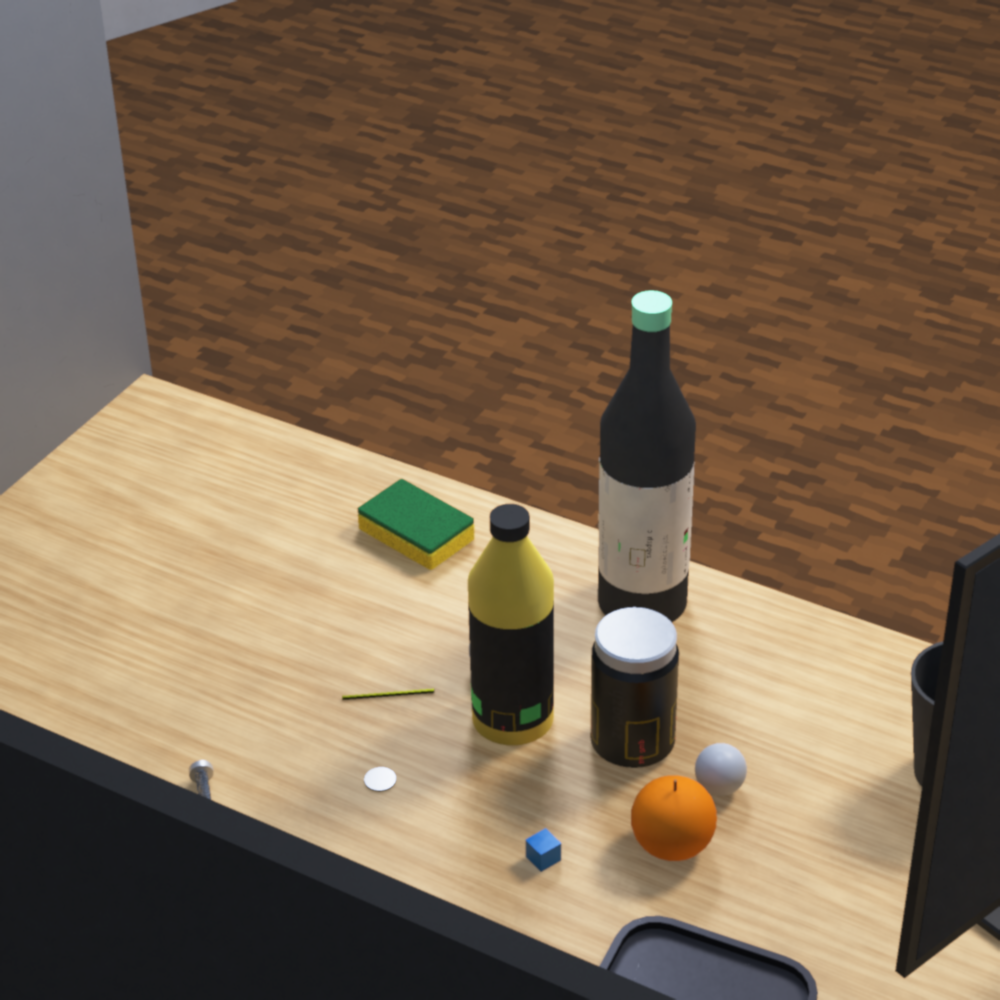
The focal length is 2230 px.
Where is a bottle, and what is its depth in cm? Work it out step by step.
Location: (511, 633)
Opposite edges: (469, 624), (553, 624)
Span in pixels = 553 - 469 = 84 px
Real span ≈ 6.4 cm
Depth = focal length * real span / span in pixels = 2230 * 6.4 / 84 = 169.9 cm
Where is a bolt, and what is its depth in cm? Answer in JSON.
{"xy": [201, 776], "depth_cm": 171.6}
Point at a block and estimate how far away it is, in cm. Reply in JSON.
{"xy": [543, 850], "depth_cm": 164.4}
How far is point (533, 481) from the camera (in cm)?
320.8
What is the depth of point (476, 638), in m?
1.703
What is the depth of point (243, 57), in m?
4.236
